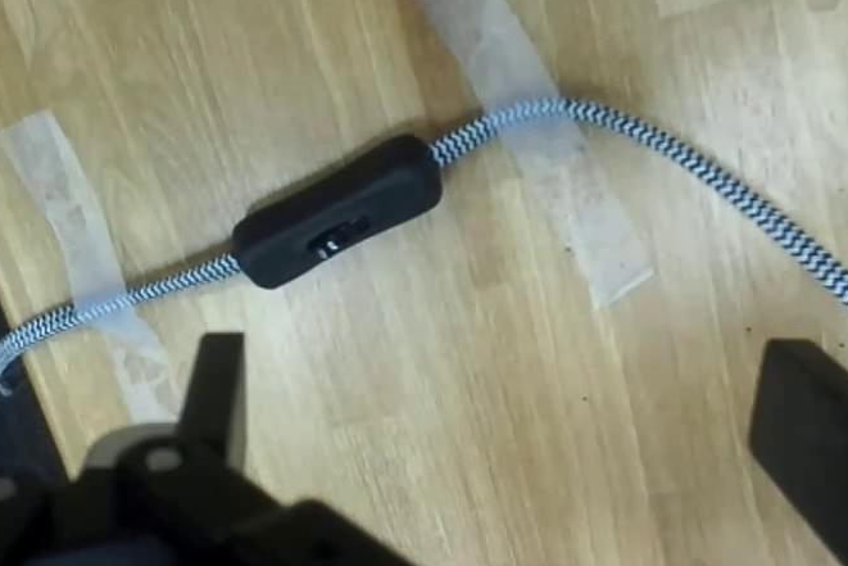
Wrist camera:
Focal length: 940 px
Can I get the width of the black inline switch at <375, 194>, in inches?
0.8 in.
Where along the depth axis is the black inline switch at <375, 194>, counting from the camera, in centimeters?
23.6 cm.
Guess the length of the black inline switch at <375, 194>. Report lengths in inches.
2.2 in.
